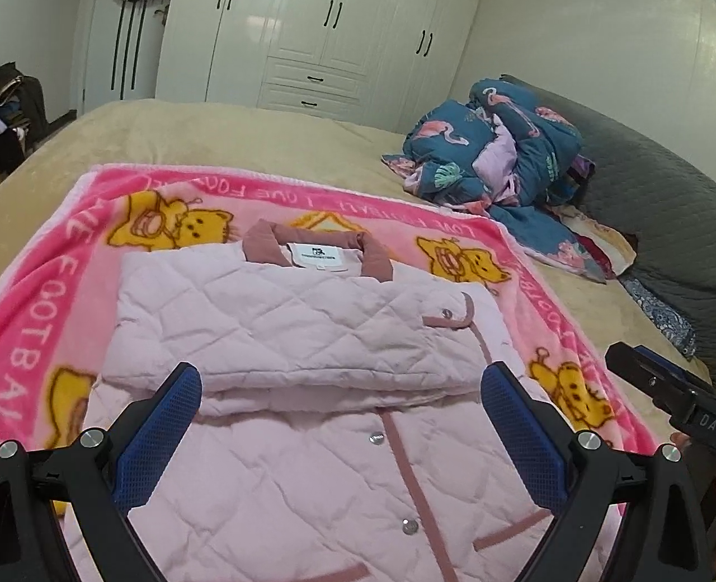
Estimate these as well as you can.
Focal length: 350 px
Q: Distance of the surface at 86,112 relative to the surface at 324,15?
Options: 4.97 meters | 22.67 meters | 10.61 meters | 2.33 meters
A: 2.33 meters
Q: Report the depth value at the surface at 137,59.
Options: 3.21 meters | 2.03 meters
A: 2.03 meters
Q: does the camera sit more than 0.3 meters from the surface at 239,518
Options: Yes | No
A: No
